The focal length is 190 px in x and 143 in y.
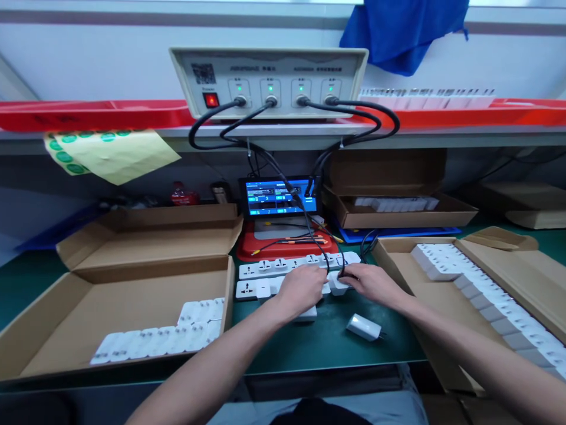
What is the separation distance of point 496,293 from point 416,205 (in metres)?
0.437

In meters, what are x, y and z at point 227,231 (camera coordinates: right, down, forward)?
(-0.190, 0.089, 0.657)

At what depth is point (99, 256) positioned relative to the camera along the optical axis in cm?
52.8

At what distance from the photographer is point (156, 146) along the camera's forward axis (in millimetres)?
356

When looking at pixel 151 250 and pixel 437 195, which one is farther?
pixel 437 195

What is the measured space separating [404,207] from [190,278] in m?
0.826

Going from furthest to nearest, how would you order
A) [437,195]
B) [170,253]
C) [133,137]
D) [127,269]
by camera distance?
[437,195] → [170,253] → [127,269] → [133,137]

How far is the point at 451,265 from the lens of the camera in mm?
510

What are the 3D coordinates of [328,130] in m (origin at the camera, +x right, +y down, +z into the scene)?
(0.090, -0.212, 0.366)

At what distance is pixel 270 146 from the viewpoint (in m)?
0.394

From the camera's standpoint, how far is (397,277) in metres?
0.469

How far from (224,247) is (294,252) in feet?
0.707

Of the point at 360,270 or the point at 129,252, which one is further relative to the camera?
the point at 129,252

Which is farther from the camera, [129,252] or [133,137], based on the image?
[129,252]

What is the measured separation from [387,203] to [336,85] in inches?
23.03

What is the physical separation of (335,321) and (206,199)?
2.323 ft

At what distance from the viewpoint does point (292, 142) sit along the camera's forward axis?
0.390 metres

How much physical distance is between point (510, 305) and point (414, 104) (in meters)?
0.651

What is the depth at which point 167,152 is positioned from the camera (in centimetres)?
36.4

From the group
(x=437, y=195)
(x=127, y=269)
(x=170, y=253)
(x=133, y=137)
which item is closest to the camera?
(x=133, y=137)

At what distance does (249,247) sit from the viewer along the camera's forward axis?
2.072 feet

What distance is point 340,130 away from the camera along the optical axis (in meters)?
0.367

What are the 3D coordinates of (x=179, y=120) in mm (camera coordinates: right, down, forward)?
(-193, -228, 362)
